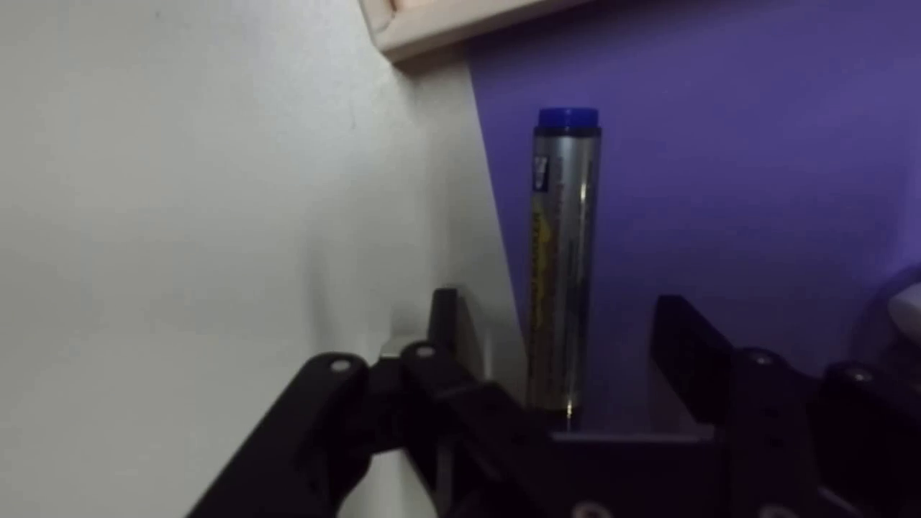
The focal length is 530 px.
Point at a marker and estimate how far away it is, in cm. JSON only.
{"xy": [565, 273], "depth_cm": 15.0}
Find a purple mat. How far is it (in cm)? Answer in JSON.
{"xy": [719, 158], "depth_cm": 16.3}
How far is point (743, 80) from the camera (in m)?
0.16
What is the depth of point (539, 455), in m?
0.08
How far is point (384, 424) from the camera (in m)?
0.12
